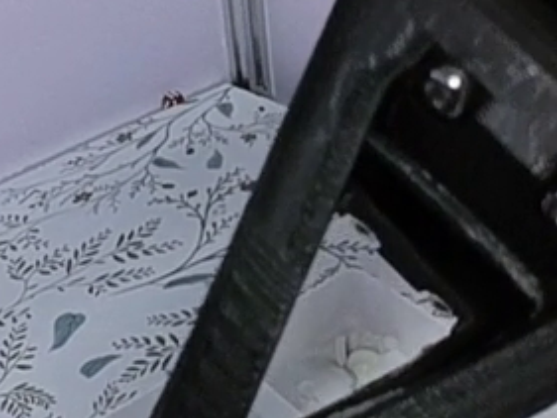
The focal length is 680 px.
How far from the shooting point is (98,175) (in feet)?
1.69

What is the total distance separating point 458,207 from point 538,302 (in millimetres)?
17

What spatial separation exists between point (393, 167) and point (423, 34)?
0.074ft

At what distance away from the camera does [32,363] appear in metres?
0.35

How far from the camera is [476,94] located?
0.08 m

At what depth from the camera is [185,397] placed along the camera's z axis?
74 millimetres

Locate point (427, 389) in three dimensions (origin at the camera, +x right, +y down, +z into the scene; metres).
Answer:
(0.017, 0.021, 0.075)

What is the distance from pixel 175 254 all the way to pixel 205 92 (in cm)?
28.8

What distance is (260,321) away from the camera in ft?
0.26

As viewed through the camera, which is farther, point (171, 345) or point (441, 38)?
point (171, 345)

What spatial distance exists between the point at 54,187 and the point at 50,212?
3.9 centimetres

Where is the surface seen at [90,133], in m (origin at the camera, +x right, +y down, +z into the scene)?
(-0.174, -0.070, 0.606)

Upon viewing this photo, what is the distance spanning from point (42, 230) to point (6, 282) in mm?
57

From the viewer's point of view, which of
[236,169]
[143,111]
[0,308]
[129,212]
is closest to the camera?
[0,308]

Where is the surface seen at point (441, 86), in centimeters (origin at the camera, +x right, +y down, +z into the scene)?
(1.9, -1.5, 7.7)

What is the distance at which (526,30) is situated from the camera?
75 mm

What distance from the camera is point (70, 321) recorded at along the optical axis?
377mm

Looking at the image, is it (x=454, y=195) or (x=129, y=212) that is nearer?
(x=454, y=195)

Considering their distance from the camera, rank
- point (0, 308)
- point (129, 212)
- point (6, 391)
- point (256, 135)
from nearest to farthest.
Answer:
point (6, 391) < point (0, 308) < point (129, 212) < point (256, 135)

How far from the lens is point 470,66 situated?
0.08 meters

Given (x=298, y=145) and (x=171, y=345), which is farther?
(x=171, y=345)

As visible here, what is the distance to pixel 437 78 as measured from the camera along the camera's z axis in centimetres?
7.7

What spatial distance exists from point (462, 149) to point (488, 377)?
0.094 feet
